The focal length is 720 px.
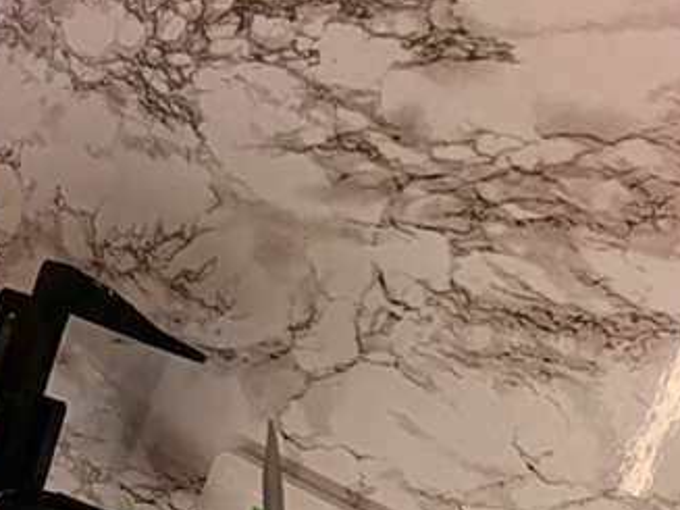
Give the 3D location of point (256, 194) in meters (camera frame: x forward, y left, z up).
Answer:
(0.420, 0.049, 0.036)

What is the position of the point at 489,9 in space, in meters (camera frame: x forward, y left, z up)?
(0.381, -0.085, 0.136)

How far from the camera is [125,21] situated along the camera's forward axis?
1.719 ft

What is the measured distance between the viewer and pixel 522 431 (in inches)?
12.43

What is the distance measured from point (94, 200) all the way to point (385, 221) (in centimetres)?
22.5

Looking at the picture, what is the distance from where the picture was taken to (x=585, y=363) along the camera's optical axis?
12.29 inches

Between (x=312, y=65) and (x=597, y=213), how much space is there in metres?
0.193

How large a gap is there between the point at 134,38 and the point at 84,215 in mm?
141

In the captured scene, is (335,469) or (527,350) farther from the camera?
(335,469)

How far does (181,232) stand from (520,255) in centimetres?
21.0

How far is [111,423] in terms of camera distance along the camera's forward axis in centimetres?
42.6

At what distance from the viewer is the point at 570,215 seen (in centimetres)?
33.3

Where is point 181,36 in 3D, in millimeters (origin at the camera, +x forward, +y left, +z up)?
(488, 109, 157)

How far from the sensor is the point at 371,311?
367mm

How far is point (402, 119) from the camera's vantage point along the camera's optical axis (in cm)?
38.8

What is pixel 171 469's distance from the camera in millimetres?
397

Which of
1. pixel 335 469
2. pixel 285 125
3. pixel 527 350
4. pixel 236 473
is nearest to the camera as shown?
pixel 527 350

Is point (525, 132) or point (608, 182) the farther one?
point (525, 132)

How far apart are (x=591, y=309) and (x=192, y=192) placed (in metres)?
0.251

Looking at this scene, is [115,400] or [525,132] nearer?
[525,132]

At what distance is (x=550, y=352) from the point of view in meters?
0.320

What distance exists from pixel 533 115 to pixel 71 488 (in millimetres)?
361

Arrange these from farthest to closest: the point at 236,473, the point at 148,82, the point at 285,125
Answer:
the point at 148,82 → the point at 285,125 → the point at 236,473
